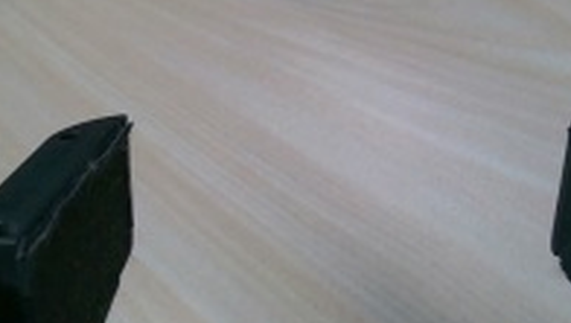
- distance pixel [106, 94] to pixel [170, 24] (centimeters): 4
- Distance (pixel [202, 260], pixel [53, 248]) (centimeters): 13
- camera range to pixel [53, 248] (centimeters): 7
- pixel [356, 240] vs pixel [33, 245] farther: pixel [356, 240]
- pixel [106, 94] observed depth (centimeters): 26
- pixel [170, 24] depth value (centimeters): 27
